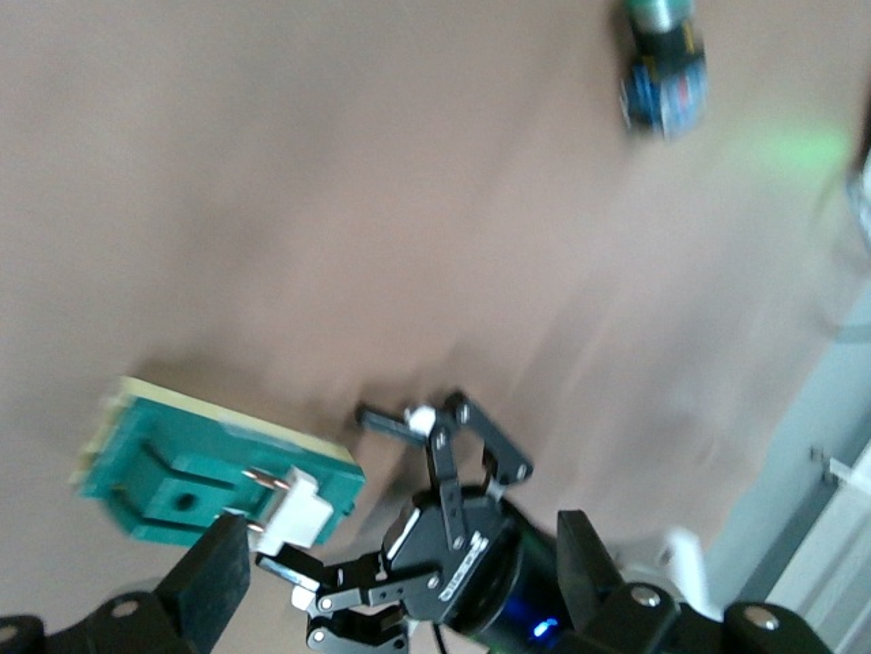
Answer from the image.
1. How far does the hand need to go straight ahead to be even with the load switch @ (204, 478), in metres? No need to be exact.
Still 0.04 m.
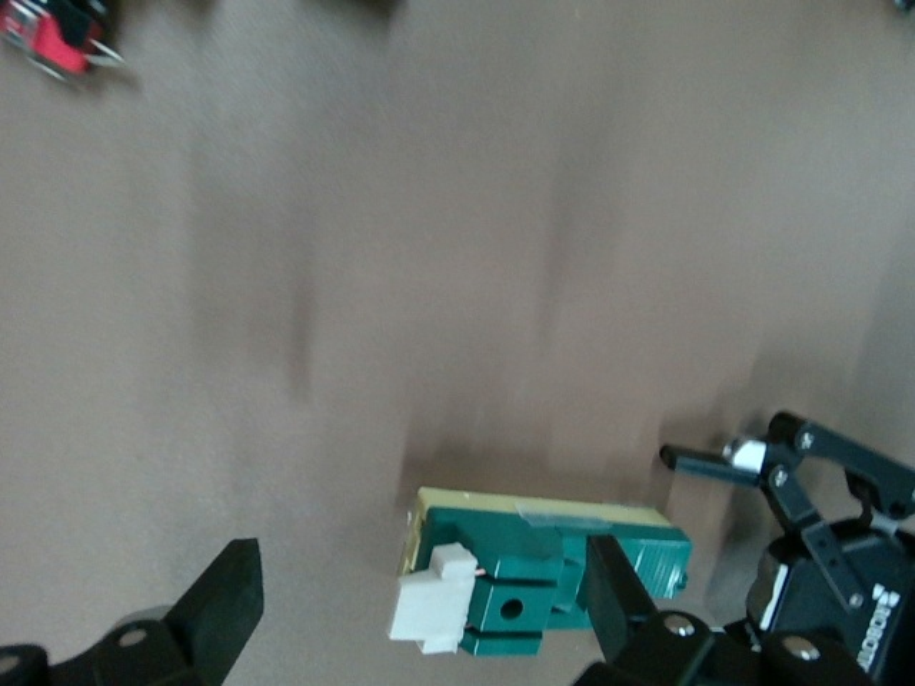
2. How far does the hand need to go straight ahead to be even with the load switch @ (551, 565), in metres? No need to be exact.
Still 0.03 m.
